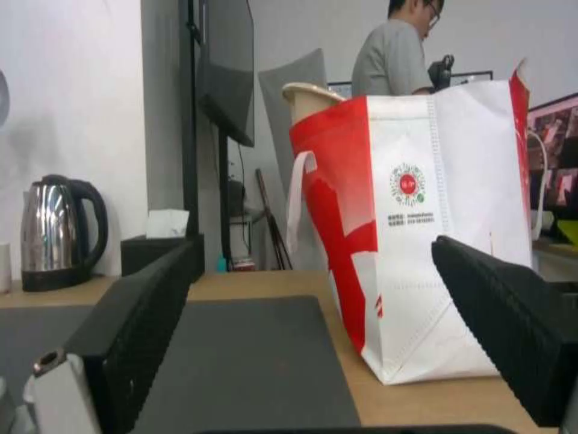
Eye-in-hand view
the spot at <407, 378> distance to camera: 377 millimeters
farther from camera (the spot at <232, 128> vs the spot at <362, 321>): the spot at <232, 128>
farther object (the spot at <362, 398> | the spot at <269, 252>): the spot at <269, 252>
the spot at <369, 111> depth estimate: 381 millimeters
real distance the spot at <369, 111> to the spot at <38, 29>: 1050 millimeters
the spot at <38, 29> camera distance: 858 millimeters
